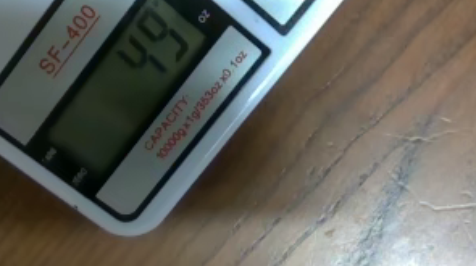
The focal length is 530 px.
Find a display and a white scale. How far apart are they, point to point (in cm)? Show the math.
Display: pixel (142, 66), depth: about 15.1 cm
White scale: pixel (100, 41), depth: about 14.8 cm
Offset across the image: about 1.3 cm
Depth offset = 15.1 - 14.8 = 0.3 cm
Distance = sqrt(offset across the image^2 + depth offset^2) = sqrt(1.3^2 + 0.3^2) = 1.3 cm
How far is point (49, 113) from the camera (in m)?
0.152
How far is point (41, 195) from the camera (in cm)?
17.6
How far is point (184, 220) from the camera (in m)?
0.177
